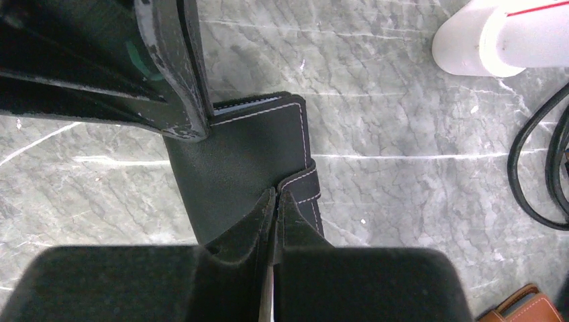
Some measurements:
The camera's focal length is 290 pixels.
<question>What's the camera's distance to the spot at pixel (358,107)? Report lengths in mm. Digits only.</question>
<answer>182</answer>
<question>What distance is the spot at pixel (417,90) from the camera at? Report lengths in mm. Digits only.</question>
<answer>185</answer>
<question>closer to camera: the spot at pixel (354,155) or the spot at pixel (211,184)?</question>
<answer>spot at pixel (211,184)</answer>
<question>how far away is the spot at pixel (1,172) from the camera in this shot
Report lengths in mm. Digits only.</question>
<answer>158</answer>
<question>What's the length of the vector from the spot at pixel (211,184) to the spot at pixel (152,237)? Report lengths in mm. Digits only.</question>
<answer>70</answer>
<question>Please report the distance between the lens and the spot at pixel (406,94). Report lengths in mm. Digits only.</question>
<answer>184</answer>
